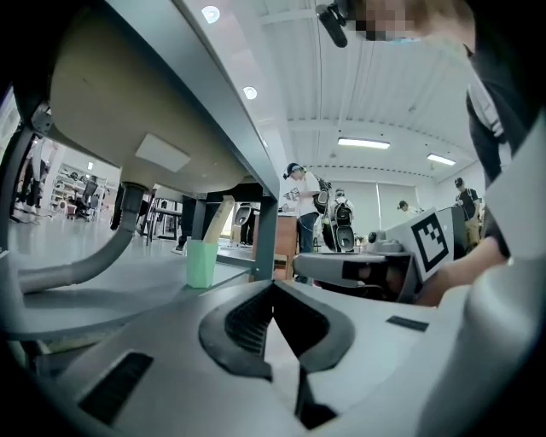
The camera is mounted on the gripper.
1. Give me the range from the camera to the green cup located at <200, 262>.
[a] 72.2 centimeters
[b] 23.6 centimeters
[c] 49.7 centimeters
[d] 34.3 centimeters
[b]
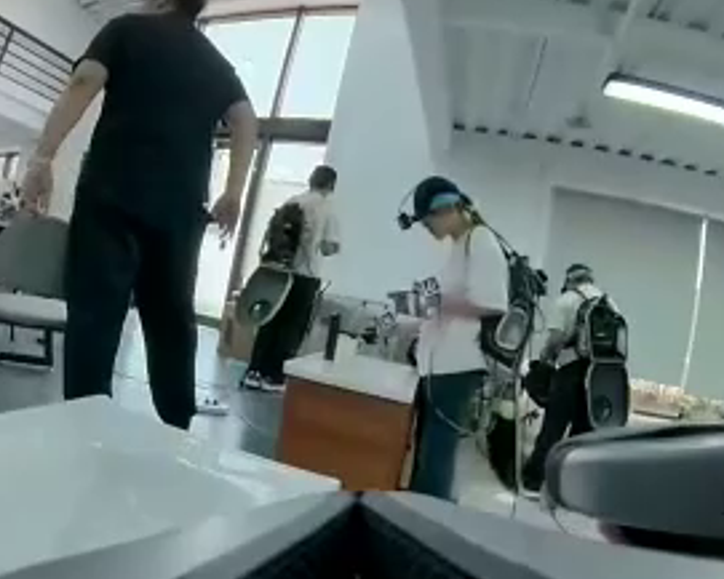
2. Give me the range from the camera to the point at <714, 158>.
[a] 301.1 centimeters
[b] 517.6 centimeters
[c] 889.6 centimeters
[a]
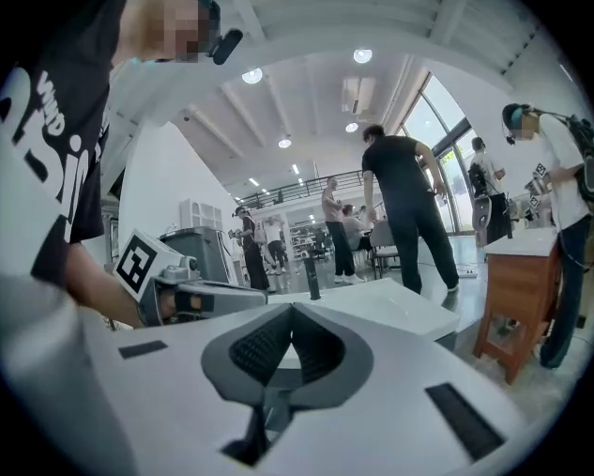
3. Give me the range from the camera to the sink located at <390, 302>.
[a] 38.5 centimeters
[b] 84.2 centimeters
[a]
